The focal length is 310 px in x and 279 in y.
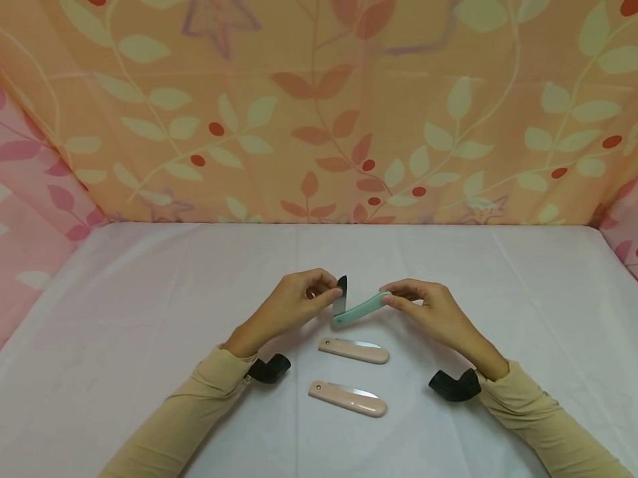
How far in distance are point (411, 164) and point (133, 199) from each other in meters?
0.516

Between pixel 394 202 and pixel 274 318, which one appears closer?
pixel 274 318

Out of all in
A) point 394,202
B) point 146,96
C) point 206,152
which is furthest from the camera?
point 394,202

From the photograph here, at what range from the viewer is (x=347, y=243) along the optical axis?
1.963ft

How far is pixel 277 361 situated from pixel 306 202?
317 millimetres

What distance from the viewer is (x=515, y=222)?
2.020 feet

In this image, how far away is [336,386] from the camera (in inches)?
15.97

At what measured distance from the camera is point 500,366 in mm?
331

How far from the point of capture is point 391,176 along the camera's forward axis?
1.775ft

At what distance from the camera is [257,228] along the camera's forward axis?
2.081 ft

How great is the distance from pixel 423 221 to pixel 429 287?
0.888ft

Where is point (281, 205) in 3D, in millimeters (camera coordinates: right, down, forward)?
(-73, -73, 607)

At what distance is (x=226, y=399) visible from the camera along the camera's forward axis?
33.9 centimetres

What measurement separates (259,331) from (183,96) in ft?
1.241

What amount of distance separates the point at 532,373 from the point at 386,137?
0.431 meters

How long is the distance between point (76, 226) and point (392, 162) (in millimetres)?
588

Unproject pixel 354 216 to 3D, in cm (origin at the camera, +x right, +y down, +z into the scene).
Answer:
(7.0, -5.0, 61.9)

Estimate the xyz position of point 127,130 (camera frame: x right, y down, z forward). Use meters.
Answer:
(-0.299, -0.188, 0.501)

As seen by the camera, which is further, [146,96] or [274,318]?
[146,96]

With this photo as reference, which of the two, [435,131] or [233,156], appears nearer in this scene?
[435,131]

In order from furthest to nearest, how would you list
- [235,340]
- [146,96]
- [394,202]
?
[394,202]
[146,96]
[235,340]

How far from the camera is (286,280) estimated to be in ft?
1.320

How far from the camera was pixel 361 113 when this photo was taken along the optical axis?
1.467ft
